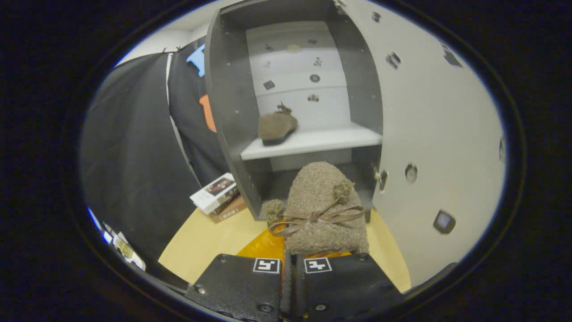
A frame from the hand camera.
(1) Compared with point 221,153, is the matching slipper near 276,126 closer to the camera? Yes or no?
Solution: Yes
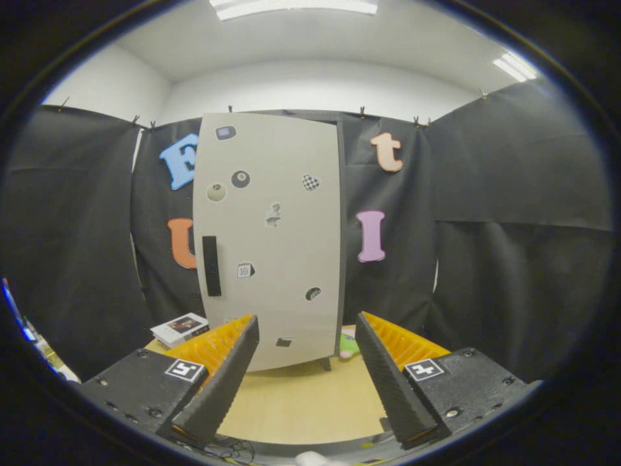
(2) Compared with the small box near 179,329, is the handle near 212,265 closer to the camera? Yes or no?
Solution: Yes
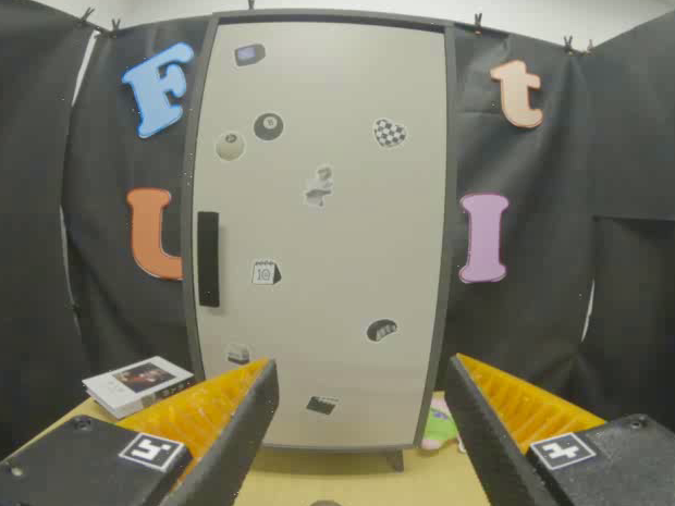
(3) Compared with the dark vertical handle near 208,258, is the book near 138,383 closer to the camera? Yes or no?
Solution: No
